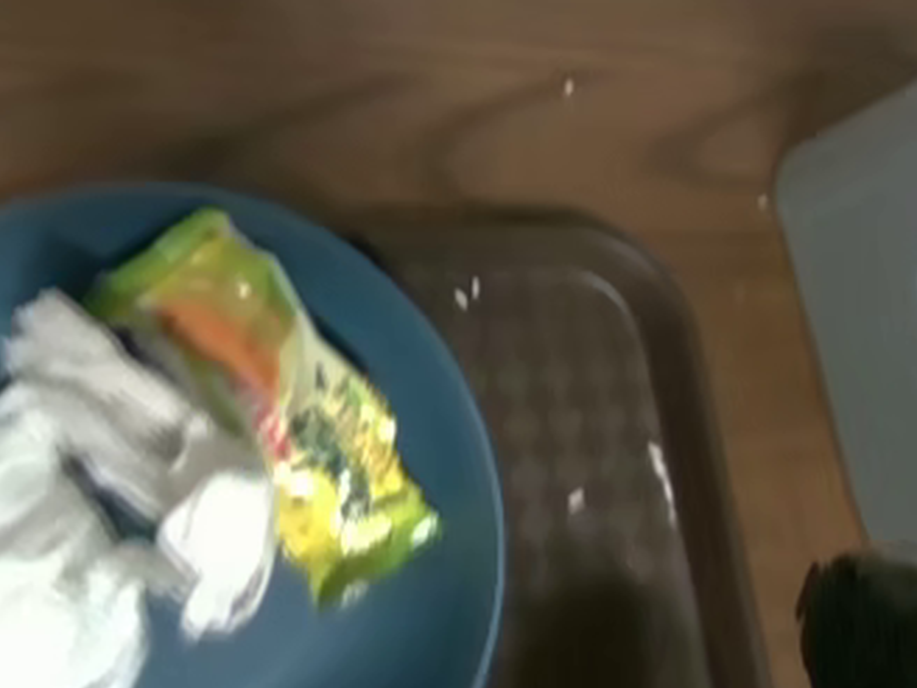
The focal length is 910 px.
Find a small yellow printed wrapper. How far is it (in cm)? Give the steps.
Position in the image: (205, 300)
Endpoints: (154, 246), (399, 562)
Size in pixels = √((399 − 154)² + (562 − 246)²) = 400 px
Physical size ≈ 12.0 cm
Distance from the camera = focal length × physical size / size in pixels = 910 × 12.0 / 400 = 27.3 cm
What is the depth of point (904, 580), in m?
0.083
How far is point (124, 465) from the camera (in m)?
0.237
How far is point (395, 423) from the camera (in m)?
0.280
